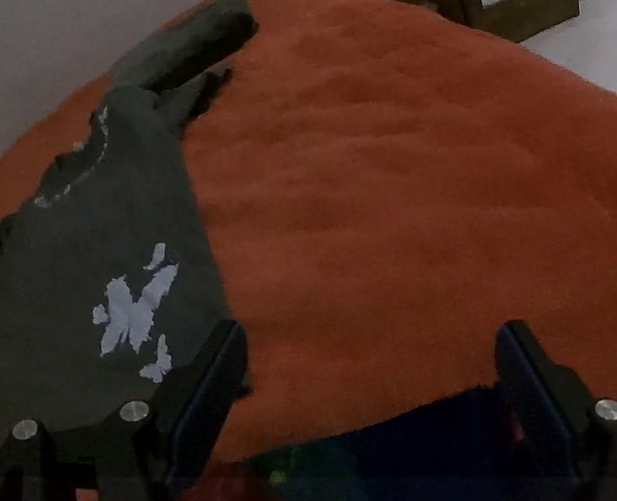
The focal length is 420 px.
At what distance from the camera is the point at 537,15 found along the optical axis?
1.117 m

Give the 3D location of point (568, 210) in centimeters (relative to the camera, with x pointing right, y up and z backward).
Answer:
(19.1, 2.7, -26.3)

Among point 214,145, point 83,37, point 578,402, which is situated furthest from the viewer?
point 83,37

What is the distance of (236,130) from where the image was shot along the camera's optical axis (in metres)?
0.534

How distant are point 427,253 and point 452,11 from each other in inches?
44.58

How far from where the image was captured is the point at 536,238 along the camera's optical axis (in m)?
0.263

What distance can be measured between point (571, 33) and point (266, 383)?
152.9cm

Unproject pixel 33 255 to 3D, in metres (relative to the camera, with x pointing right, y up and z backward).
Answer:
(-0.450, -0.019, -0.568)

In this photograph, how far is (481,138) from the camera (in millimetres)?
339

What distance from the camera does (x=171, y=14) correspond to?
1.283m

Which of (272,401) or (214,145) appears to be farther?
(214,145)

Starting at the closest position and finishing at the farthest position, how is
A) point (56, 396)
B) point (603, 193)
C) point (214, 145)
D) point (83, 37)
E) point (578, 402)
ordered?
point (578, 402) → point (603, 193) → point (56, 396) → point (214, 145) → point (83, 37)

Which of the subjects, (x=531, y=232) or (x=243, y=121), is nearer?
(x=531, y=232)

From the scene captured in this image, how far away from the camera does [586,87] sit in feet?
1.011

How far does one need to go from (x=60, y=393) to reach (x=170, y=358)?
0.162m

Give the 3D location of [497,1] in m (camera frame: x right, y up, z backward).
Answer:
(0.586, 0.796, -1.050)

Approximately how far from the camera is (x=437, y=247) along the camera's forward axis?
0.975 feet

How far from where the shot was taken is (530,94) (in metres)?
0.333

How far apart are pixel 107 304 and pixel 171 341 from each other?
0.397 feet

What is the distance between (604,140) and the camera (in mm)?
270

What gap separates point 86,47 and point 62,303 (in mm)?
1220

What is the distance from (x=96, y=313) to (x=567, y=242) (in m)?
0.449

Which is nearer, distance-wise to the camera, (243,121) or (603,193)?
(603,193)
